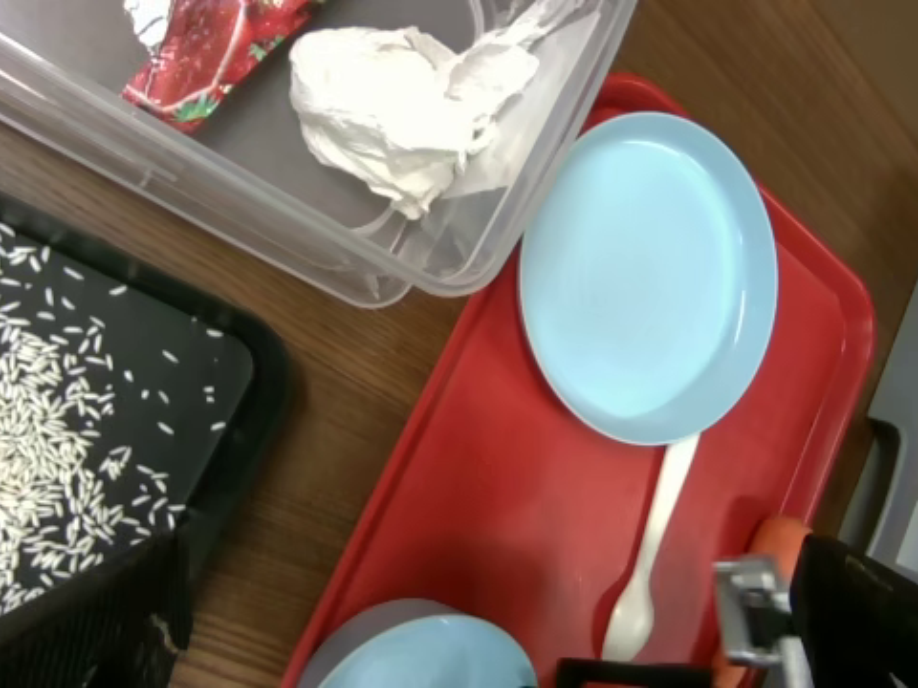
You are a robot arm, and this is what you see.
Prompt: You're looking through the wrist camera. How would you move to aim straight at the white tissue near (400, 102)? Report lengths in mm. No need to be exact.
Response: Left 37 millimeters and up 52 millimeters

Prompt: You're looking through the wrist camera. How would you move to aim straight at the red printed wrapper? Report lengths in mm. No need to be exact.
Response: Left 108 millimeters and up 77 millimeters

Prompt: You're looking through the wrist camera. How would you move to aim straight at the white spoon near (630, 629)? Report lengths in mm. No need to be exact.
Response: Right 80 millimeters and down 240 millimeters

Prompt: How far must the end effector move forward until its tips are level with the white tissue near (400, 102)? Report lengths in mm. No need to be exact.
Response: 187 millimeters

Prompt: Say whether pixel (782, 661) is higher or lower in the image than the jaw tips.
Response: Lower

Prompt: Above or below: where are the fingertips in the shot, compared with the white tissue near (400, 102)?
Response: Below

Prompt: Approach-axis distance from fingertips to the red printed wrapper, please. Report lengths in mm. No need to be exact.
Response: 204 millimeters

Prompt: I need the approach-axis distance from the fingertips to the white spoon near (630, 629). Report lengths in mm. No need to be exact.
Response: 184 millimeters

